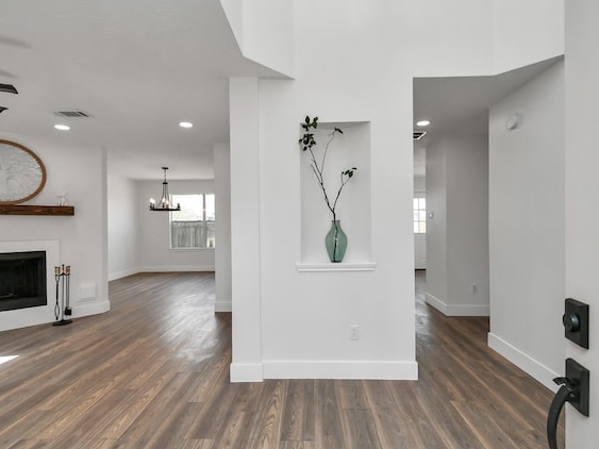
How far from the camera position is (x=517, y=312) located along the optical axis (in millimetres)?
2734

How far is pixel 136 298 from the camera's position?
18.3ft

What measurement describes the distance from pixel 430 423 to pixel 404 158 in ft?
6.20

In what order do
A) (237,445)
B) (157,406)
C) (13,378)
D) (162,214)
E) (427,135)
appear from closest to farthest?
(237,445), (157,406), (13,378), (427,135), (162,214)

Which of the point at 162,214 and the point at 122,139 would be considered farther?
the point at 162,214

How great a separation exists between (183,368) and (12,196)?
345 cm

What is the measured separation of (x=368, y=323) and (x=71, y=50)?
2.98m

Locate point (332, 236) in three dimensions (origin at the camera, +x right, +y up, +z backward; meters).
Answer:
(0.29, -0.11, -2.66)

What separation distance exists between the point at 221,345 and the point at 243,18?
9.87ft

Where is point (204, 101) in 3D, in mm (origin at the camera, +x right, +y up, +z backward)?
(-930, 1214, -3058)

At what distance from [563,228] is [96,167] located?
18.5 feet

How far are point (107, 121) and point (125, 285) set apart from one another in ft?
14.2

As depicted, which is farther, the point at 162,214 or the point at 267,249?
the point at 162,214

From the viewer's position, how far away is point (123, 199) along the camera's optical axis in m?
8.01

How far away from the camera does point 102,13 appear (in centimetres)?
181

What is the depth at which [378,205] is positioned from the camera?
2496 mm

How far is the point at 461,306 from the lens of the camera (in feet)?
13.6

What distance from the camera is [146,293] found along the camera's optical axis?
5995 millimetres

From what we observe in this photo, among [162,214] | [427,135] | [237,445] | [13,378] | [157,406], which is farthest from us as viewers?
[162,214]

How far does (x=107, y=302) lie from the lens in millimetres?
4791

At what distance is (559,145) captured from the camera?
2.27m

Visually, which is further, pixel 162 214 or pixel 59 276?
pixel 162 214

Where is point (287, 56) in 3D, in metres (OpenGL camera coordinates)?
(-0.09, 1.35, -2.48)
